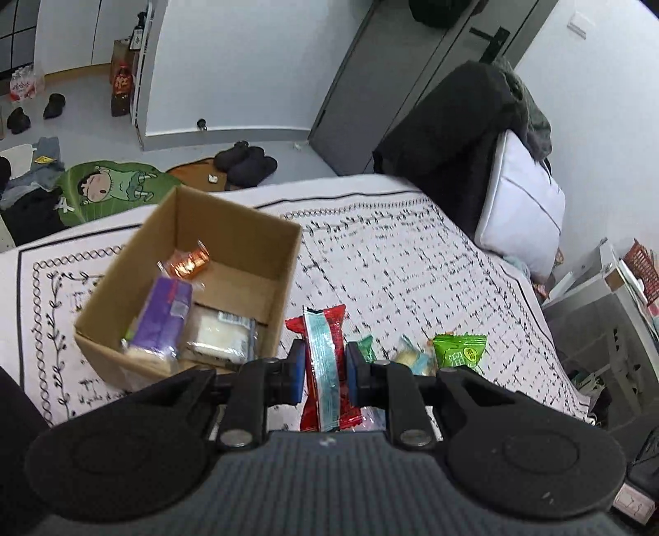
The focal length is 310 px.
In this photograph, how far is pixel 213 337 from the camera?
0.907 feet

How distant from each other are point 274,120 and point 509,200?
1234 millimetres

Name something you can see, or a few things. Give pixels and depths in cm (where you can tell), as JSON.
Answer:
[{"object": "purple packet", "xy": [164, 317], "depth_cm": 24.8}, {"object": "white bedspread", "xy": [412, 264], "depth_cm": 49.6}, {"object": "open cardboard box", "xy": [263, 247], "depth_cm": 34.5}, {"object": "pale clear-wrapped packet", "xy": [220, 336]}, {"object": "grey pillow", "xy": [521, 206], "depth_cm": 58.6}, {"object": "orange foil snack", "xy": [187, 262], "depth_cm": 32.0}]

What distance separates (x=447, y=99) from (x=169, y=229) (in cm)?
61.0

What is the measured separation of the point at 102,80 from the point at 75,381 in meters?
2.177

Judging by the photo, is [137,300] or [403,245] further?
[403,245]

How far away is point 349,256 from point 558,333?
0.896m

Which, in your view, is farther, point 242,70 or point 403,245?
point 242,70

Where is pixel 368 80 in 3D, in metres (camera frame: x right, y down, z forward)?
(0.197, -0.919, 1.232)

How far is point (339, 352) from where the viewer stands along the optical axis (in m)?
0.136

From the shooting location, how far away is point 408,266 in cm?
48.8

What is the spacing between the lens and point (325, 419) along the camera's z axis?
0.122 metres

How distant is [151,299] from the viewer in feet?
0.851

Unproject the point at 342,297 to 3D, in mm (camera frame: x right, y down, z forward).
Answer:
(19, 29, 402)

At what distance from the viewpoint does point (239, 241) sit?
0.342 m

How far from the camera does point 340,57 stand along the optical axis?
125.8 cm

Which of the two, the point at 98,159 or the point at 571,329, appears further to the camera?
the point at 98,159

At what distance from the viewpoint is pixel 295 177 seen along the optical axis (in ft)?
4.502
